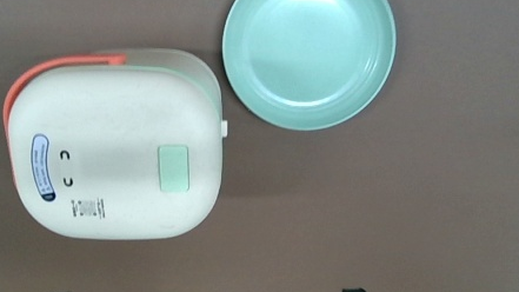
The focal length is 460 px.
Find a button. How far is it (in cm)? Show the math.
Position in the image: (174, 168)
Endpoints: (159, 168), (188, 168)
Size in the image = 188 − 159 = 29 px
Physical size ≈ 2.6 cm
Depth = focal length × physical size / size in the image = 460 × 2.6 / 29 = 41.2 cm
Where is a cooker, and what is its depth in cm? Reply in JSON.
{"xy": [114, 143], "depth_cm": 39.1}
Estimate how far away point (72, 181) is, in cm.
40.2
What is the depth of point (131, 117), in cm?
38.5
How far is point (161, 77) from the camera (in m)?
0.39
